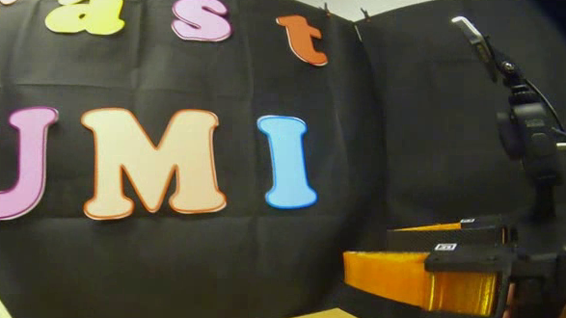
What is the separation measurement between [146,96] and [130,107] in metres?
0.054

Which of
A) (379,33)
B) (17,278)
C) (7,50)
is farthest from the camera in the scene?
(379,33)

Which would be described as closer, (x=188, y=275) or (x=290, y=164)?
(x=188, y=275)

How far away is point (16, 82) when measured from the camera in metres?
0.528

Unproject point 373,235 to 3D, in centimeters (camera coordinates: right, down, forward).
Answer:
(31.2, 25.9, 95.7)

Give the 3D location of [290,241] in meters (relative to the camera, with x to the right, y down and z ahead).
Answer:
(0.027, 0.249, 0.808)

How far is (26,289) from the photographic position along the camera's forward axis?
0.438 metres

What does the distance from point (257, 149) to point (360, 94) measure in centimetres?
50.1

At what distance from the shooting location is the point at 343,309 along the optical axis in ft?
2.893

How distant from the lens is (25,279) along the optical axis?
1.454 feet

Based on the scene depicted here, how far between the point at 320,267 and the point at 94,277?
2.050ft

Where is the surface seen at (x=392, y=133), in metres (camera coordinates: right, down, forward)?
(0.392, -0.118, 1.029)

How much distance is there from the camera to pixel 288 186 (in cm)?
83.5

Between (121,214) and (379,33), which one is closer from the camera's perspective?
(121,214)

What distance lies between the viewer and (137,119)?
2.222ft

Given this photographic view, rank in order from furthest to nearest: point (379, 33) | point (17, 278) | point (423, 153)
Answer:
point (379, 33)
point (423, 153)
point (17, 278)

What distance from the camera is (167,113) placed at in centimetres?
72.3

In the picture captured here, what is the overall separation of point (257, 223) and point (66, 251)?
0.485 meters

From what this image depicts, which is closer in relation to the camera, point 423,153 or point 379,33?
point 423,153

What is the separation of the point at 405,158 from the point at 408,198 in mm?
146

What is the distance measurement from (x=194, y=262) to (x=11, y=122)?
1.977ft

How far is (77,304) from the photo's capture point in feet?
1.639

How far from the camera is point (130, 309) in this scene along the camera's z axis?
0.566 metres
